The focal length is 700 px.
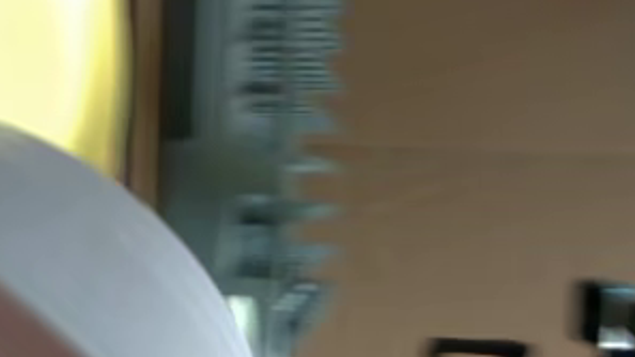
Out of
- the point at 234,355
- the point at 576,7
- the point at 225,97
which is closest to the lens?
the point at 234,355

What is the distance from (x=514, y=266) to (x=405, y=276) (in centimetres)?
15.6

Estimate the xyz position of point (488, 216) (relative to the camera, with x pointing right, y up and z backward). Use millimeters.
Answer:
(244, -58, -1028)

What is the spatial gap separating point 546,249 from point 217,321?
0.988 meters

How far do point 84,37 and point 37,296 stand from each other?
1.098 ft

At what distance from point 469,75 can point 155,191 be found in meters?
0.636

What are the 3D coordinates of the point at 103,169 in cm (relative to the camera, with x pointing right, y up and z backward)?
(-11.7, 0.4, -37.1)

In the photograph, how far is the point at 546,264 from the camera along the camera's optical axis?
1022mm

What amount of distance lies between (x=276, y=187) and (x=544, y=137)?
0.619m

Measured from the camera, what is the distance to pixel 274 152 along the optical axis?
0.511m

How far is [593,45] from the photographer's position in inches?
39.73

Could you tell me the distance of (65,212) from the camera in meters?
0.083

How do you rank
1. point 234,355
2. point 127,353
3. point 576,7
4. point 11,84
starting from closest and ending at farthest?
point 127,353 < point 234,355 < point 11,84 < point 576,7

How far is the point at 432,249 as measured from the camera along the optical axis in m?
1.038

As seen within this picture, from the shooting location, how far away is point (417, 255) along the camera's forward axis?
1.041 m

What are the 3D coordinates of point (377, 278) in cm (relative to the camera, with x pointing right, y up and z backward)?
(8.7, -15.2, -104.8)

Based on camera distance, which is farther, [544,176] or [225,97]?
[544,176]

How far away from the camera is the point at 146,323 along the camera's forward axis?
0.078 m

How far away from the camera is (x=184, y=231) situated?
1.690 feet

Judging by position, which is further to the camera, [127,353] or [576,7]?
[576,7]

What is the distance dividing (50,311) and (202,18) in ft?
1.558

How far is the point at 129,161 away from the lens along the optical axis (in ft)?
1.500

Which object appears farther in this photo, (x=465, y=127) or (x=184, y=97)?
(x=465, y=127)
